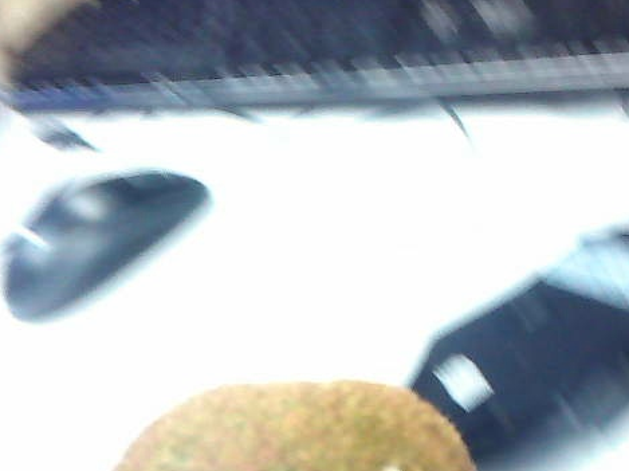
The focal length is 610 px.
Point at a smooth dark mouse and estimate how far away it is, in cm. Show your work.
Pixel: (97, 226)
Opposite edges: (5, 294), (164, 173)
Apparent size = √((164 − 5)² + (294 − 173)²) = 200 px
Physical size ≈ 9.6 cm
Distance from the camera = focal length × physical size ÷ apparent size = 610 × 9.6 ÷ 200 = 29.3 cm
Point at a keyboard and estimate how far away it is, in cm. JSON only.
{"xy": [228, 35], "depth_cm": 39.1}
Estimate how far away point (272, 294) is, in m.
0.274
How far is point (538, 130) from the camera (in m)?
0.319
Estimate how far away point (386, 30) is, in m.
0.353
